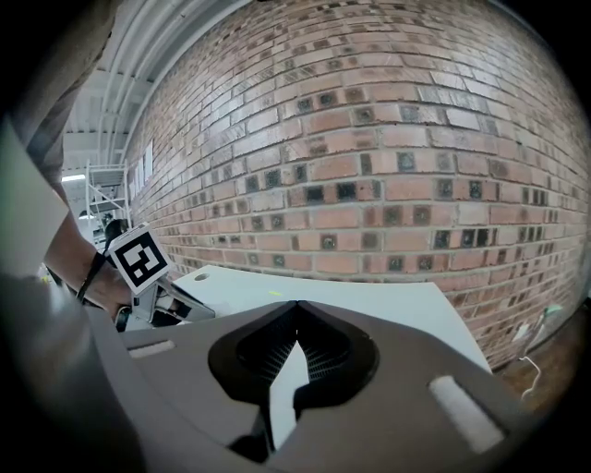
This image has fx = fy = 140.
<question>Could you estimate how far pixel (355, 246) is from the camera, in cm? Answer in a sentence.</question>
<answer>The depth of pixel (355, 246) is 32.5 centimeters.</answer>
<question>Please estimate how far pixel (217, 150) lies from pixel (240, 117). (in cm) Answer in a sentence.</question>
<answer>Between pixel (217, 150) and pixel (240, 117), the distance is 14.1 centimeters.</answer>
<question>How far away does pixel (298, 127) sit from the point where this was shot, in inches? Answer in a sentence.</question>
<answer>In this image, the depth of pixel (298, 127) is roughly 12.1 inches.</answer>
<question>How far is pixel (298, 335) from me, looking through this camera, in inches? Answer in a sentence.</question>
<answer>The z-distance from the camera to pixel (298, 335) is 3.9 inches.</answer>
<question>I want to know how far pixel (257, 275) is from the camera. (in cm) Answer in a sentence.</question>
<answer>Measured from the camera, pixel (257, 275) is 43.2 centimeters away.</answer>
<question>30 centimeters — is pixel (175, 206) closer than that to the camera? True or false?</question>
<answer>false</answer>
